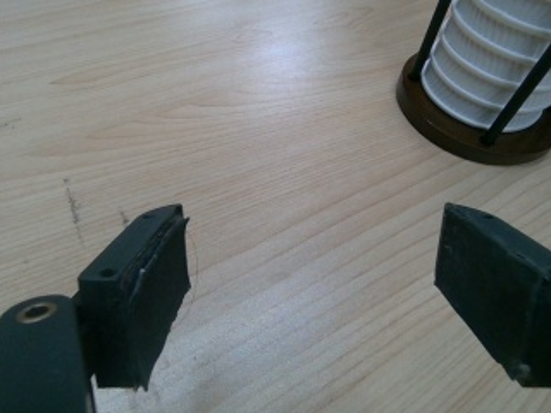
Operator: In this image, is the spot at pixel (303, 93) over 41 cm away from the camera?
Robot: No
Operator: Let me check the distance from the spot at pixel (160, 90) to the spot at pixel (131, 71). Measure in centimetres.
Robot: Around 2.7 cm
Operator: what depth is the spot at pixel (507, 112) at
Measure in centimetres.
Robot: Around 19.8 cm
